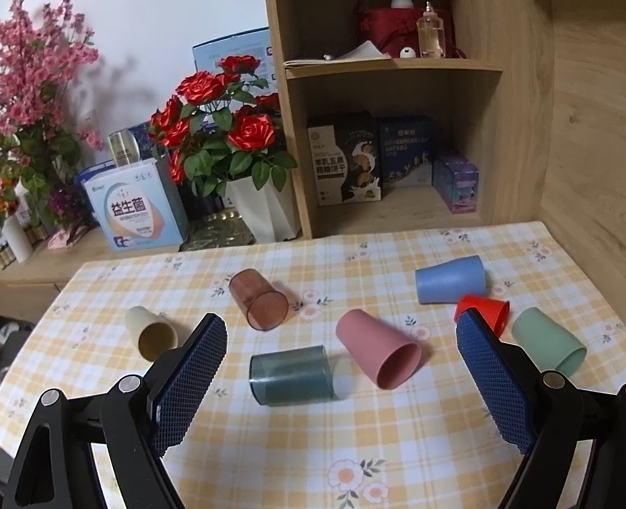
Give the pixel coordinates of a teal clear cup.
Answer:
(291,375)

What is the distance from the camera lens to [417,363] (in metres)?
0.374

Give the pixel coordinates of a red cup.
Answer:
[484,310]

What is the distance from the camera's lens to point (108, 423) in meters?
0.059

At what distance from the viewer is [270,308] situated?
18.61 inches

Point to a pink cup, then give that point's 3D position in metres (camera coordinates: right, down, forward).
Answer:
(379,348), at (0.074, 0.109, 0.350)

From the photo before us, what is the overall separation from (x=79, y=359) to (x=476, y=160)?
0.966 metres

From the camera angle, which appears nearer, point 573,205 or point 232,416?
point 232,416

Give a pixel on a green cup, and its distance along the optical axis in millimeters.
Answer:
(549, 346), 300 millimeters

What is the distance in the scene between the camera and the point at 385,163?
0.853m

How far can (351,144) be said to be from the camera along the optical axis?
0.764m

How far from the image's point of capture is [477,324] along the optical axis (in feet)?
0.315

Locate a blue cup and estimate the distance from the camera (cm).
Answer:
(451, 286), 44.1 cm

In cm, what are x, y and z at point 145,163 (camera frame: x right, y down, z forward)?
(-43.2, -22.5, 71.2)

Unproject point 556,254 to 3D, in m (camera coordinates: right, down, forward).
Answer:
(0.489, 0.009, 0.506)

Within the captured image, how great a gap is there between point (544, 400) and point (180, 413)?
3.96 inches

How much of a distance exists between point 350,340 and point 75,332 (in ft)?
1.882

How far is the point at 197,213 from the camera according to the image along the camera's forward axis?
2.988ft

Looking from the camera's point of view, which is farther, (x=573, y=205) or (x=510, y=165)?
(x=510, y=165)

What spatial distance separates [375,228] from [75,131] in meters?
1.162

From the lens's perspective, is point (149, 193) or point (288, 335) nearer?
point (288, 335)

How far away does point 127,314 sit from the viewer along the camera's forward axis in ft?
1.594
